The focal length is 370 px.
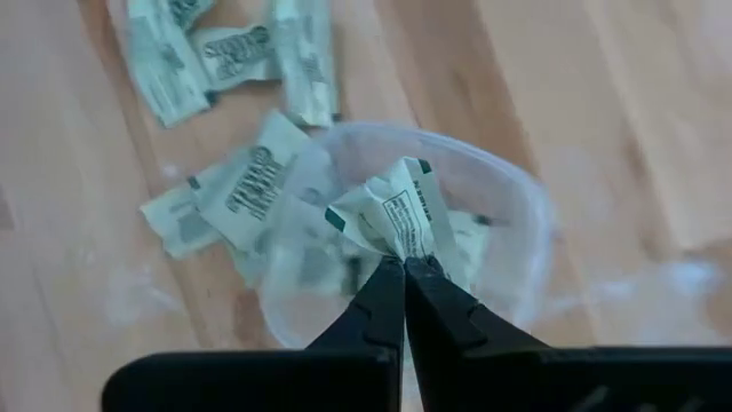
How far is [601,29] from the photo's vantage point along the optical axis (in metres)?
0.161

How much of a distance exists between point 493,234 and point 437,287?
8.7 centimetres

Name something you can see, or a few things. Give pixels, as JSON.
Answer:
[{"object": "see-through cup", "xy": [520, 218]}]

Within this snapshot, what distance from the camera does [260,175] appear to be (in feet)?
0.557

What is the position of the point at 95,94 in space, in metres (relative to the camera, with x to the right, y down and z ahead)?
(-0.147, -0.060, 0.195)

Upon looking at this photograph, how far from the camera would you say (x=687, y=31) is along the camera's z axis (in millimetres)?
157

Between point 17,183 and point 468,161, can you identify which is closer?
point 468,161

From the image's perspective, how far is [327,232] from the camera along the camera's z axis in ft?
0.489

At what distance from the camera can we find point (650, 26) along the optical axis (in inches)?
6.25

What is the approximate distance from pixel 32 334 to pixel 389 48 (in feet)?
0.802

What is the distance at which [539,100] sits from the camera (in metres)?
0.165

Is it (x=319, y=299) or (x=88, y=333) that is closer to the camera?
(x=319, y=299)

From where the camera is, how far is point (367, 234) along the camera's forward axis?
0.120m

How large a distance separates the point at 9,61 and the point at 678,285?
35.2cm

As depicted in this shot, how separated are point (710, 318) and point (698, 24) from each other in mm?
125

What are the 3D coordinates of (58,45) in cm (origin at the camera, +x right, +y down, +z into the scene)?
(-16.8, -8.7, 19.8)

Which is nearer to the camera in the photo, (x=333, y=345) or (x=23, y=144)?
(x=333, y=345)

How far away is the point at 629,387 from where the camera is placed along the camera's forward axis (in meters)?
0.036
